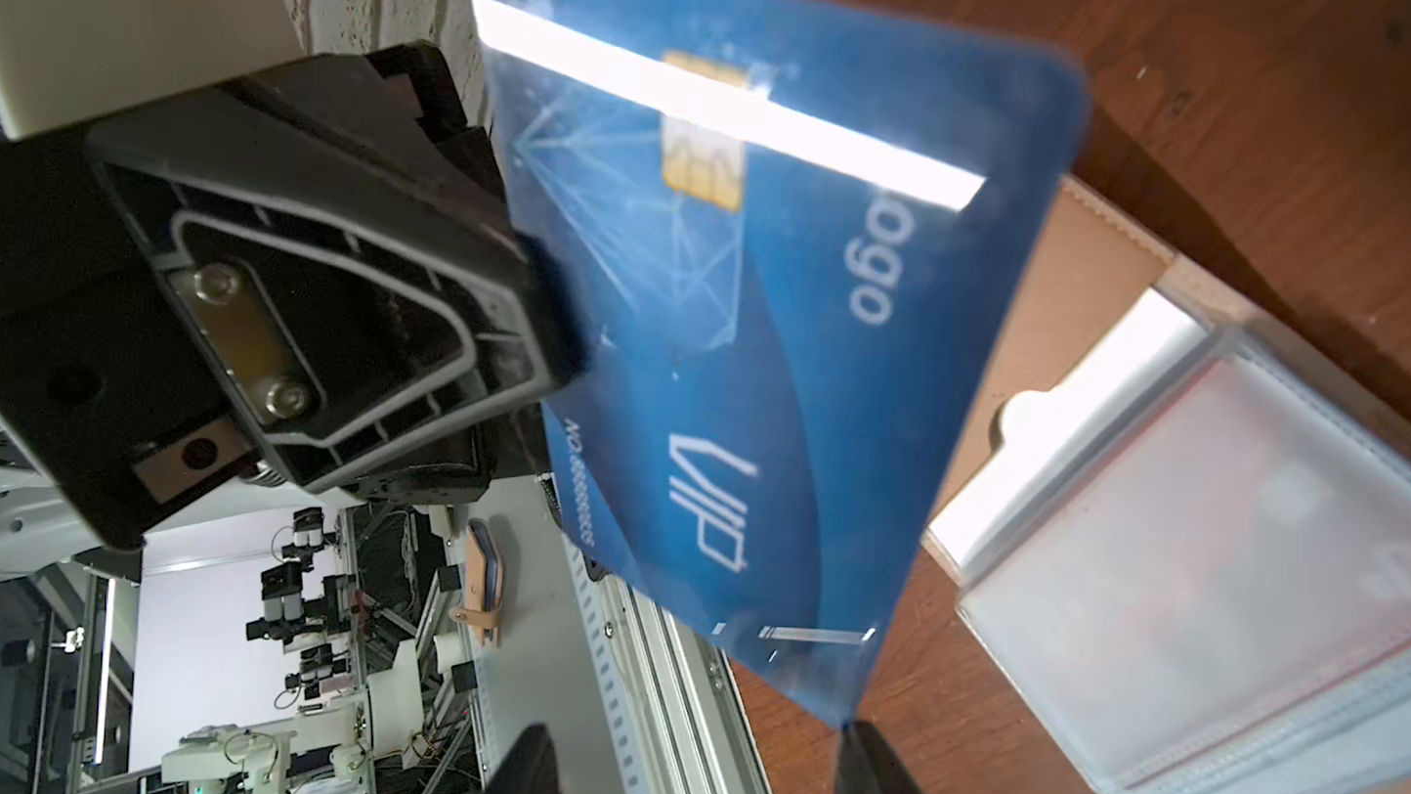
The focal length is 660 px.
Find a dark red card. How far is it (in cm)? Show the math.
Position in the image: (1248, 563)
Edge pixels: (1067, 746), (1386, 451)
Span in the image = √((1386 - 1067)² + (746 - 451)²) = 434 px
Physical span ≈ 9.8 cm
Depth = focal length × physical span / span in the image = 660 × 9.8 / 434 = 14.9 cm
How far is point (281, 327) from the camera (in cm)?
12.1
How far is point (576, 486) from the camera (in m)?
0.122
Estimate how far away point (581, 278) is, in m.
0.091
